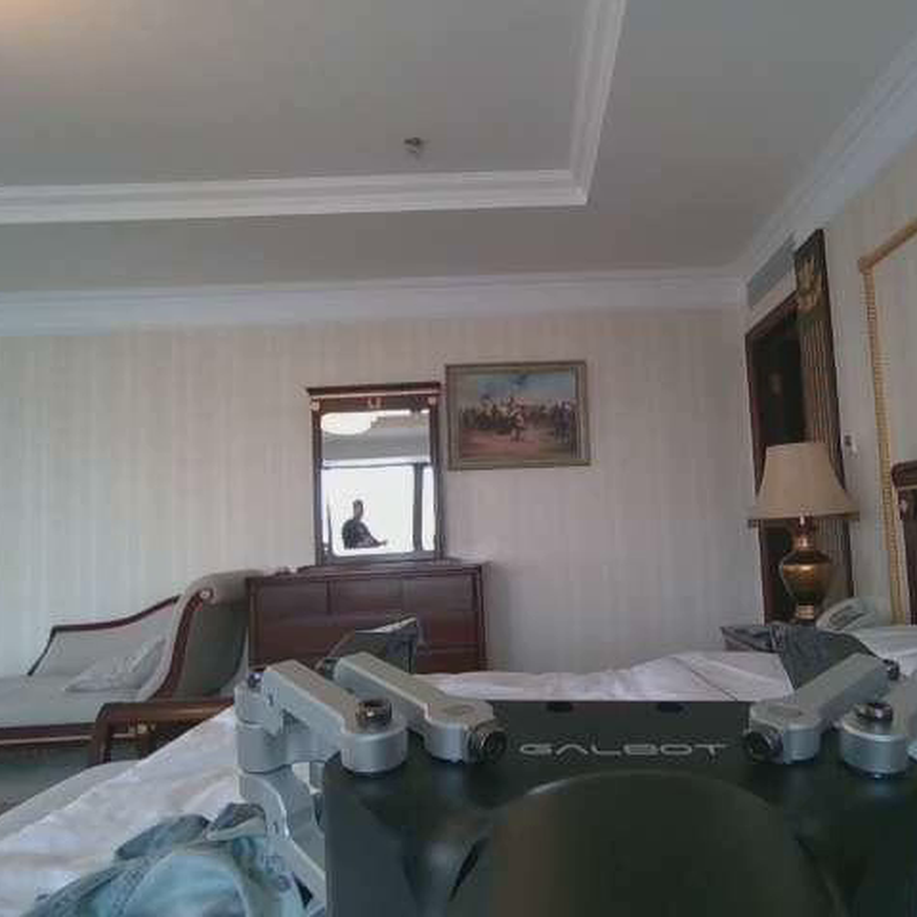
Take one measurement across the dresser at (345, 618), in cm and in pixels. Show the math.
Actual span ≈ 113.0 cm
Edge pixels: (250, 621), (483, 615)
Span in the image = √((483 − 250)² + (621 − 615)²) = 233 px
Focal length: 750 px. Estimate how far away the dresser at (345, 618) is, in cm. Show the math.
Distance = focal length × actual span ÷ span in the image = 750 × 113.0 ÷ 233 = 363.7 cm
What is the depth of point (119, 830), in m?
1.111
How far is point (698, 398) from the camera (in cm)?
431.1
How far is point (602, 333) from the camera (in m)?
4.319
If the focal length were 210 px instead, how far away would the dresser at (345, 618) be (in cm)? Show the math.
Distance = focal length × actual span ÷ span in the image = 210 × 113.0 ÷ 233 = 101.8 cm
